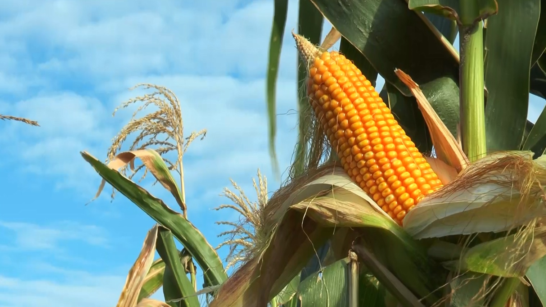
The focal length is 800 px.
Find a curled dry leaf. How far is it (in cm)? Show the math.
Position in the image: (437, 127)
Endpoints: (397, 69), (462, 169)
Span in pixels = √((462 - 397)² + (169 - 69)²) = 119 px
Physical span ≈ 9.8 cm
Depth = focal length × physical span / span in pixels = 800 × 9.8 / 119 = 65.9 cm
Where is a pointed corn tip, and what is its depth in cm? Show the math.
Position in the image: (305, 48)
Endpoints: (292, 30), (314, 58)
Span in pixels = √((314 - 292)² + (58 - 30)²) = 36 px
Physical span ≈ 3.1 cm
Depth = focal length × physical span / span in pixels = 800 × 3.1 / 36 = 68.9 cm
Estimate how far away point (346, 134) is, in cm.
64.9
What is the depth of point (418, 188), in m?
0.623
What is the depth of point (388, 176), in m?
0.627
